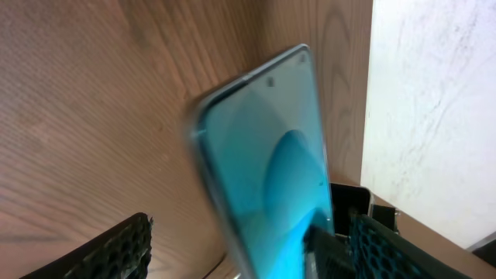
shift to point the jaws at the phone @ <257, 136> ... right 0.003m / up 0.039m
